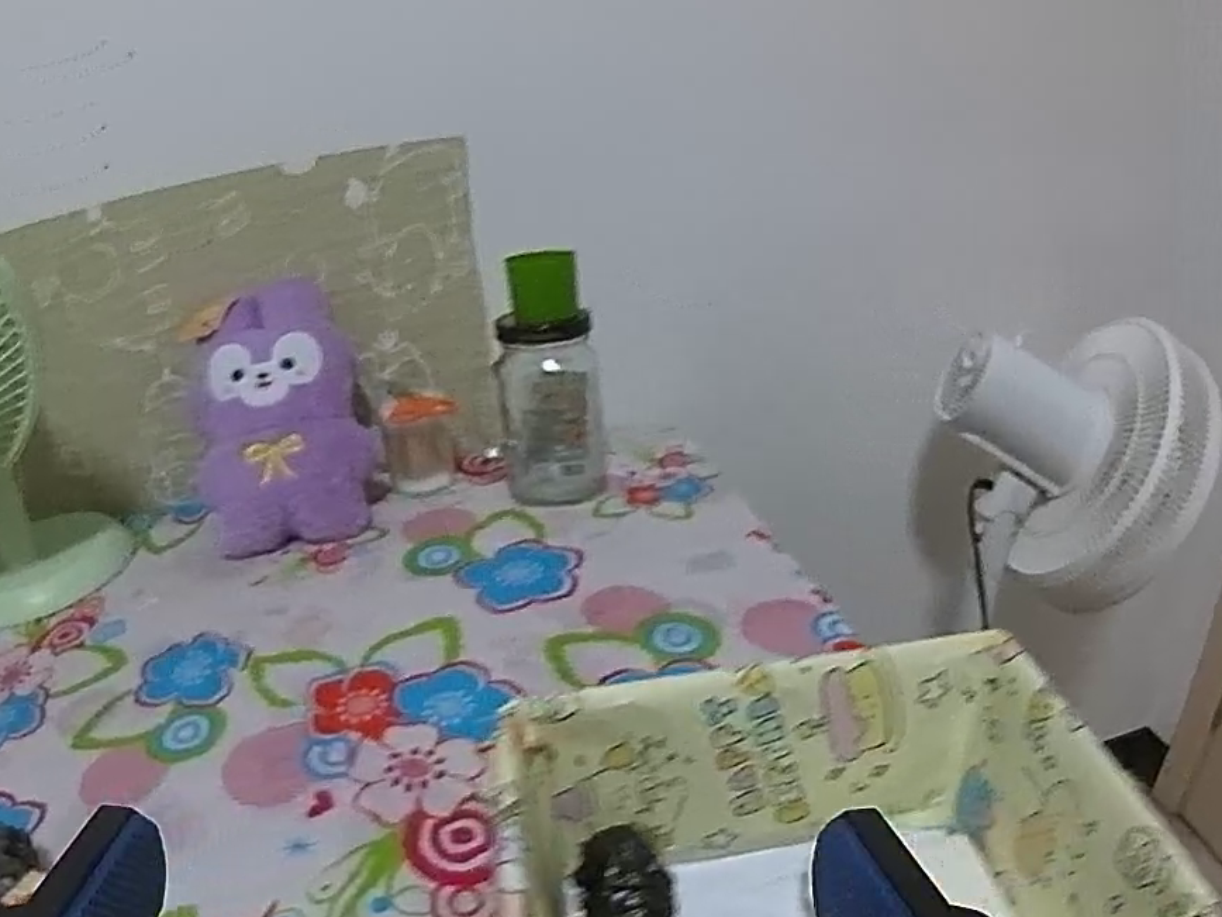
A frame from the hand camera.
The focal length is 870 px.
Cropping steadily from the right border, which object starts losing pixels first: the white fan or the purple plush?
The white fan
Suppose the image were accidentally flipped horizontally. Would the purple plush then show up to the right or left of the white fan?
Right
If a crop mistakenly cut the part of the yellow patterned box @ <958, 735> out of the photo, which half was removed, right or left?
Right
